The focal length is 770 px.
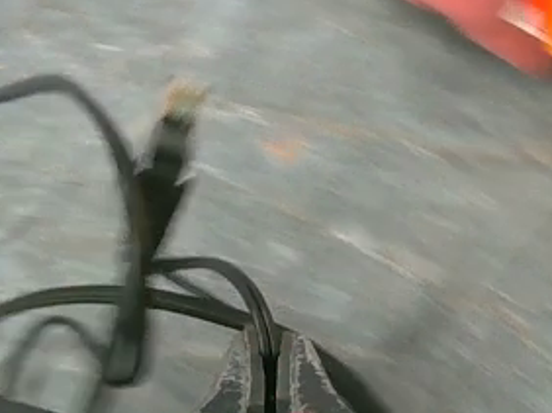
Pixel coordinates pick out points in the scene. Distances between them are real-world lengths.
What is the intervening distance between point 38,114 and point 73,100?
23mm

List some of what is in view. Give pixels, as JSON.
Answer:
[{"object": "thin black cable", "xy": [55, 302]}]

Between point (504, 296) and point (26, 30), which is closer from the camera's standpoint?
point (504, 296)

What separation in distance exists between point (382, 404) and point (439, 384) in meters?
0.020

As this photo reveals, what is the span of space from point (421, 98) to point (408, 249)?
2.68 inches

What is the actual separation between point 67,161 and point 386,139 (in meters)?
0.160

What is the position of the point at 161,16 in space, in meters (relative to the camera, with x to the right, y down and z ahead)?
(-0.059, -0.098, 0.402)

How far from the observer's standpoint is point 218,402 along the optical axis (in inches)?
4.21

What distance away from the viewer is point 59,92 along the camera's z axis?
40.1cm

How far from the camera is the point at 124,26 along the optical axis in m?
0.409

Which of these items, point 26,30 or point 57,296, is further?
point 26,30

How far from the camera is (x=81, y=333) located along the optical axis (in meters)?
0.317

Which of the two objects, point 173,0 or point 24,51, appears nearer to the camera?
point 173,0

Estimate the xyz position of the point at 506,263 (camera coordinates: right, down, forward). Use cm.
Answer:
(7.9, 2.0, 26.2)

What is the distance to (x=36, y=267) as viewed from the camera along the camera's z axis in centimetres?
34.7

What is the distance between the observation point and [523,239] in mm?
264

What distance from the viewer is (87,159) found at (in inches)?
14.54

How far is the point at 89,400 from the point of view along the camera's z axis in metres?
0.296
